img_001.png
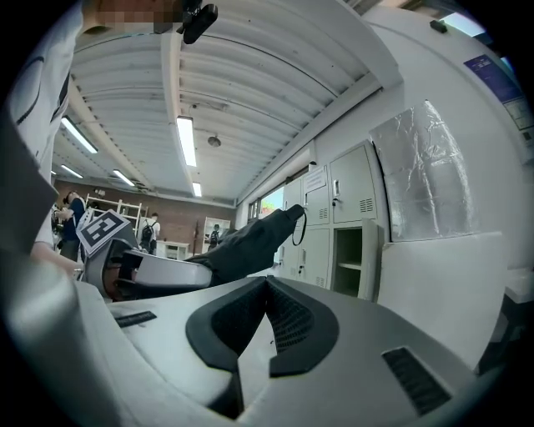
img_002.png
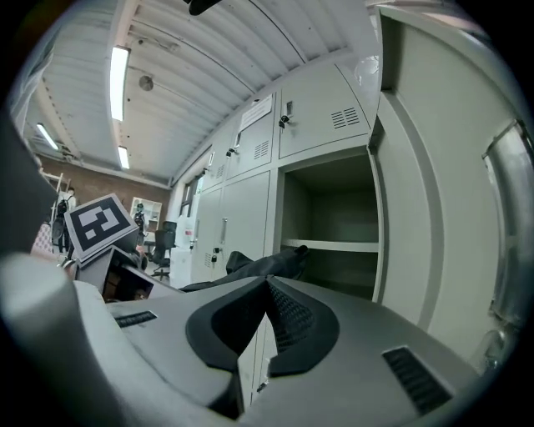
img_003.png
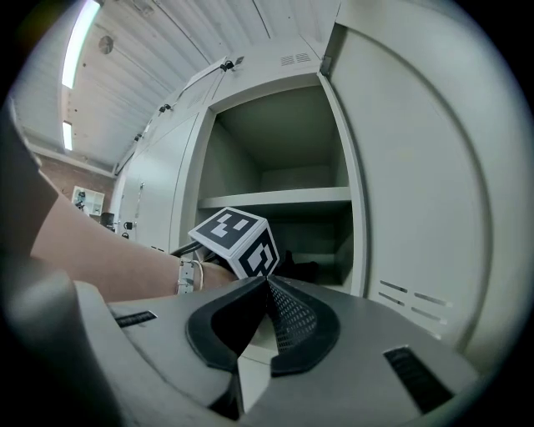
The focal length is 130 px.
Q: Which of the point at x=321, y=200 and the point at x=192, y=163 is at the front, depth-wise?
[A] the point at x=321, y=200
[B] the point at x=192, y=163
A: A
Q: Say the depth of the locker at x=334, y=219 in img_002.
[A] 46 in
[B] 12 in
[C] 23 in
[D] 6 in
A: C
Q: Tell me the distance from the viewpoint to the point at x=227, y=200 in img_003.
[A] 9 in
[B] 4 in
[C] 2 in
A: A
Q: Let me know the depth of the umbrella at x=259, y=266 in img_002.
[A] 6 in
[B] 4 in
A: A
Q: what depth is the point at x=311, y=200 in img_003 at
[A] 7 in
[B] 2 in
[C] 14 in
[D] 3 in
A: A
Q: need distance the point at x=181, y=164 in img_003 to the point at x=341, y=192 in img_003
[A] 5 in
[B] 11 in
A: B
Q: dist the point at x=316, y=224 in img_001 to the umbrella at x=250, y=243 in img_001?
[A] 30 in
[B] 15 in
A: A
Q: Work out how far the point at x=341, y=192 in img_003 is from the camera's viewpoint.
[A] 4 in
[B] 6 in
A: B
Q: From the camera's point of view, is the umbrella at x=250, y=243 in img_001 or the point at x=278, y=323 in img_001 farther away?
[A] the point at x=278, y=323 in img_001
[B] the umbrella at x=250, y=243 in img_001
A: B
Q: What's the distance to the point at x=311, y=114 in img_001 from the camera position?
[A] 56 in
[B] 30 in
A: A
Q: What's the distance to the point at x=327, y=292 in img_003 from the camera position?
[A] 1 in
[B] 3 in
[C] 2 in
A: B
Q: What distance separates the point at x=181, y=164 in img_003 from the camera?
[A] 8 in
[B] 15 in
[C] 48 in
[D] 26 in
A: A
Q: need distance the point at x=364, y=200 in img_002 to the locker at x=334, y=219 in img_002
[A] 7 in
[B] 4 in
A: A
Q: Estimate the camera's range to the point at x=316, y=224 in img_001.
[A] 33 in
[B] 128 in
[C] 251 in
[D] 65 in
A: A
